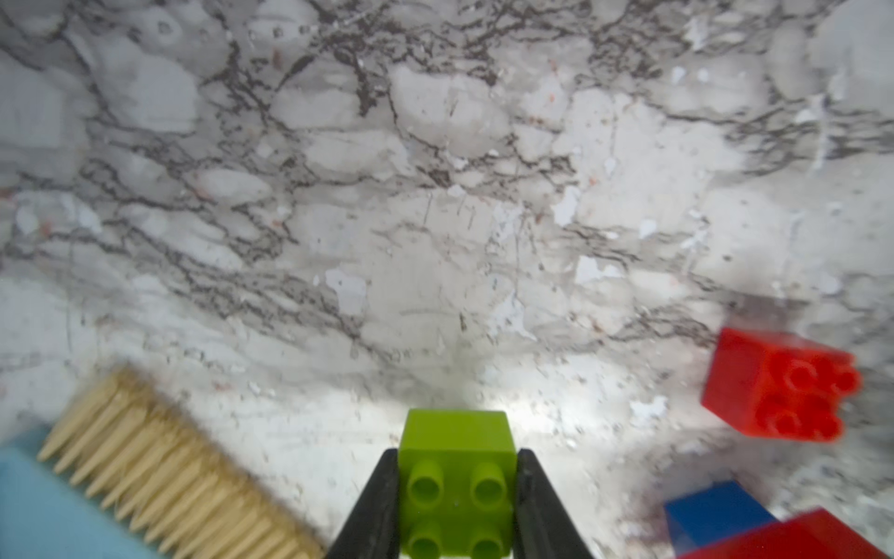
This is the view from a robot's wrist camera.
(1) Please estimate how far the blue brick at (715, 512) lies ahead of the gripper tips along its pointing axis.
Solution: 9 millimetres.
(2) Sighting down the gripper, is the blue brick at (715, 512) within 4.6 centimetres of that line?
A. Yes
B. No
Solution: B.
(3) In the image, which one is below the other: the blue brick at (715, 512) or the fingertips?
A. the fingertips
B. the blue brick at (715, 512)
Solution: B.
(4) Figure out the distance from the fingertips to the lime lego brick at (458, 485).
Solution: 18 millimetres.
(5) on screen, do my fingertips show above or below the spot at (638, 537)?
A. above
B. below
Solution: A.
